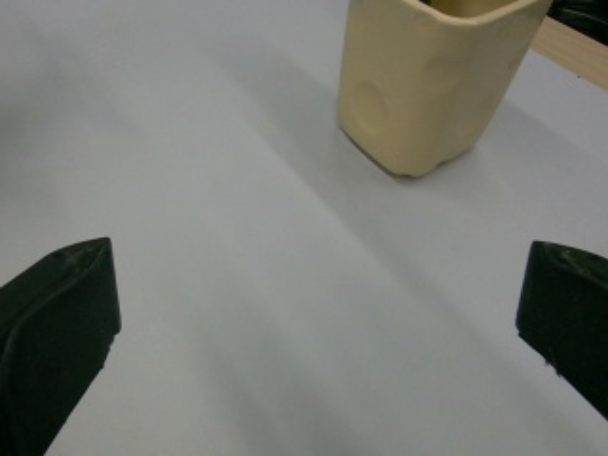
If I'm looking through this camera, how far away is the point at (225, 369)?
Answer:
That's 0.204 metres.
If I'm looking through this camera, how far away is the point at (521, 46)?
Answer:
That's 0.217 metres.
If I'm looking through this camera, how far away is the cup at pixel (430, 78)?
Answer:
That's 0.207 metres.
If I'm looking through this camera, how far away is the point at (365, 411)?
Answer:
That's 0.195 metres.
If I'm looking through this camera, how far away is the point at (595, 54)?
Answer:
That's 0.397 metres.
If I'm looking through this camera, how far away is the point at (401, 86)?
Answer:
That's 0.222 metres.
